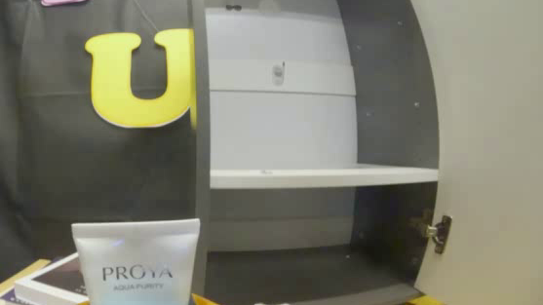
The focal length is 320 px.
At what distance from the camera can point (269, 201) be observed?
0.64m

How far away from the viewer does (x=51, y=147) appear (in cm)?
68.6

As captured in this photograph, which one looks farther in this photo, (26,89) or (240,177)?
(26,89)

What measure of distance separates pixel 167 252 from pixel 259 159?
56.3cm

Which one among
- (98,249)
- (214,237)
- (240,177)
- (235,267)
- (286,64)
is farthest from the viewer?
(286,64)

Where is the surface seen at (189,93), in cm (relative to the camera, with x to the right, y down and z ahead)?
(-21.0, -17.9, 78.5)

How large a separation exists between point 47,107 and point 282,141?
0.64 meters

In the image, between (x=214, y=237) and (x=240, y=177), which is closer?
(x=240, y=177)

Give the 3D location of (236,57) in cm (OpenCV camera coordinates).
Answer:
(-6.7, -23.8, 67.0)

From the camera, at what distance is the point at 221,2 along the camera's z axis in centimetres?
67.0

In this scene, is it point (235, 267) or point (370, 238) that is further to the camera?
point (370, 238)

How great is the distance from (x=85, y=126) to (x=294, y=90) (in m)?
0.56

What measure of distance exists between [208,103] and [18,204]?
0.74 m

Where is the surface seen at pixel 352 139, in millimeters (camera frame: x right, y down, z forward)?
(198, -32, 734)

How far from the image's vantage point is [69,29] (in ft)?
2.40

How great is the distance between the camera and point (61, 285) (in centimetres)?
37.1

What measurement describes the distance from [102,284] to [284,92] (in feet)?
2.09

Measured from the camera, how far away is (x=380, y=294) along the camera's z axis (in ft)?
1.41

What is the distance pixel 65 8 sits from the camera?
73.1cm

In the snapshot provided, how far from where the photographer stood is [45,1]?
2.315ft

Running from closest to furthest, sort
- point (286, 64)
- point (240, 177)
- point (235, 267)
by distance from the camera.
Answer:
1. point (240, 177)
2. point (235, 267)
3. point (286, 64)

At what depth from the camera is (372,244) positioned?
0.62 meters

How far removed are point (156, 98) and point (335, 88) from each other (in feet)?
1.54
